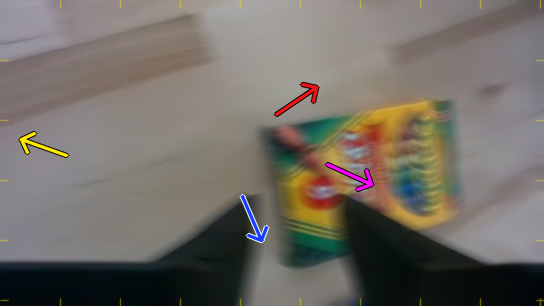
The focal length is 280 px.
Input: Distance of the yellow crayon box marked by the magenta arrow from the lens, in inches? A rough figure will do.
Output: 6
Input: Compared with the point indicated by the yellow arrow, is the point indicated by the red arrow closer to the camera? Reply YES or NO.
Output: NO
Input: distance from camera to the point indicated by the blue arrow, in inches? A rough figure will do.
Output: 5
